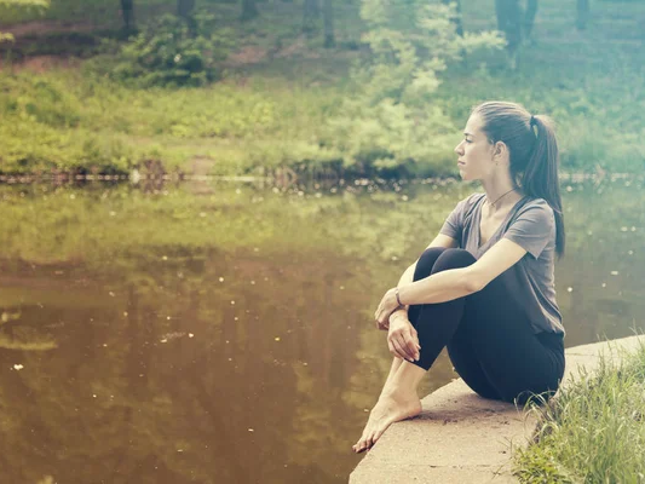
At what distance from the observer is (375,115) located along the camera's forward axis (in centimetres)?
1691

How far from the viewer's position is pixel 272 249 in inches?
357

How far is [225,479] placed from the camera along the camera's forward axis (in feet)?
11.8

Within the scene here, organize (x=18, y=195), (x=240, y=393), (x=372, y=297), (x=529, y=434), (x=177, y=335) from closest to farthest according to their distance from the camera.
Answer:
(x=529, y=434) < (x=240, y=393) < (x=177, y=335) < (x=372, y=297) < (x=18, y=195)

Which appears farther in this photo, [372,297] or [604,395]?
[372,297]

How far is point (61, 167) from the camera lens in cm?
1580

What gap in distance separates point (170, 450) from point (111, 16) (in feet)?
80.8

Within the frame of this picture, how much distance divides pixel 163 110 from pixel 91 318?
1373 centimetres

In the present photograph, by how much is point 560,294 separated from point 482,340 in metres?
3.89

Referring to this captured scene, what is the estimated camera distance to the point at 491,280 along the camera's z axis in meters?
3.49

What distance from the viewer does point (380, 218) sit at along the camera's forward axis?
11519 millimetres

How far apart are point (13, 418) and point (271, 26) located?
2321 cm

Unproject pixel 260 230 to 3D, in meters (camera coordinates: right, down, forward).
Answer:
(-0.62, -0.12, 10.27)

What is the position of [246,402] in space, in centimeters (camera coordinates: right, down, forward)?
(-34, 71, 453)

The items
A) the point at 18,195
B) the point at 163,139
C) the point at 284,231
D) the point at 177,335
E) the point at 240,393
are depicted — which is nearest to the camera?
the point at 240,393

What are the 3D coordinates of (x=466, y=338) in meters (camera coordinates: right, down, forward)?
(0.51, 0.34, 3.62)

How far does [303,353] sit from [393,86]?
40.3ft

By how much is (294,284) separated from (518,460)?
4357 millimetres

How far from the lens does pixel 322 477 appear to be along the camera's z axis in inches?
143

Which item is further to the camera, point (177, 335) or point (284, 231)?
point (284, 231)

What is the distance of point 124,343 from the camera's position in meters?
5.64

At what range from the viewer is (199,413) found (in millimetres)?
4368
